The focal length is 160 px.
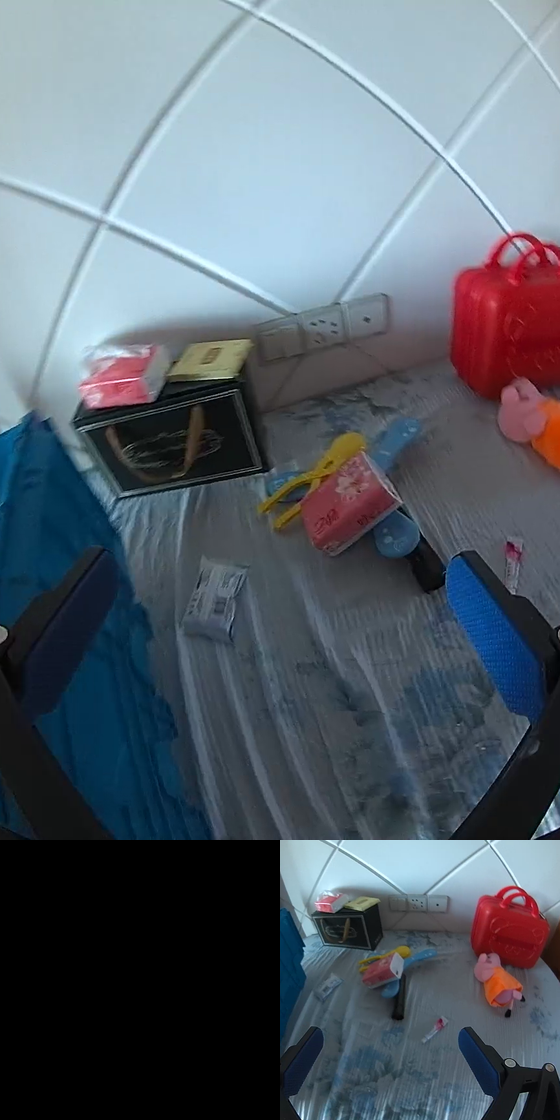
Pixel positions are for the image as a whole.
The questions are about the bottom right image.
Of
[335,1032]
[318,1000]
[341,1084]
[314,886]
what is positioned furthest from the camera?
[314,886]

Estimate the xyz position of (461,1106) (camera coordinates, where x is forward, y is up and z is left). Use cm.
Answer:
(30.5, -30.4, -11.9)

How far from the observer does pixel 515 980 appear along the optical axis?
46.2 centimetres

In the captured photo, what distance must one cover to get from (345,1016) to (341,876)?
1.903 ft

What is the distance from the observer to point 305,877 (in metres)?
0.518

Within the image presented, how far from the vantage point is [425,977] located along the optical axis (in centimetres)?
56.5

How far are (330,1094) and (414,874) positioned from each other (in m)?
0.786

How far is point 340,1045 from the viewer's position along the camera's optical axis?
0.394 metres

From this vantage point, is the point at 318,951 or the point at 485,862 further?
the point at 318,951

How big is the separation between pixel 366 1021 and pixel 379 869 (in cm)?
57.3

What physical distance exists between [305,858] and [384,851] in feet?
1.209

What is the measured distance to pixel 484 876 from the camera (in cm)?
53.5

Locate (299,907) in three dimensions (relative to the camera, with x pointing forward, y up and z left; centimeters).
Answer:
(63.4, 39.8, 62.0)

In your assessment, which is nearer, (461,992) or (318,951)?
(461,992)

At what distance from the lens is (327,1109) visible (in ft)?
0.885

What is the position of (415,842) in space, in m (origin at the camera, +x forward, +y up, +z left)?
(0.454, 0.506, -0.013)

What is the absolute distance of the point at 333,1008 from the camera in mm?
469

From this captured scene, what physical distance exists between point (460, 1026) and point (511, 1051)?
180mm

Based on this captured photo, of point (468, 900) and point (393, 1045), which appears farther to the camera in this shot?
point (468, 900)

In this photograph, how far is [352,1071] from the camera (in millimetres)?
350

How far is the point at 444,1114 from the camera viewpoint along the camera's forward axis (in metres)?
0.293

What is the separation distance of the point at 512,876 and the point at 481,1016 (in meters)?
0.578

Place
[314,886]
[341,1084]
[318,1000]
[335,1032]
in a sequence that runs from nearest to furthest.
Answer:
[341,1084]
[335,1032]
[318,1000]
[314,886]
